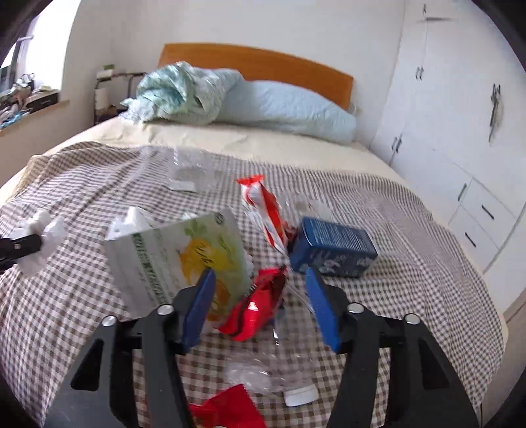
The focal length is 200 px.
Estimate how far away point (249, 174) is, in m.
0.526
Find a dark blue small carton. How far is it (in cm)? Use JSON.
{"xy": [340, 250], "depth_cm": 26.2}
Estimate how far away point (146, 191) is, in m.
0.357
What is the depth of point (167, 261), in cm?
17.5
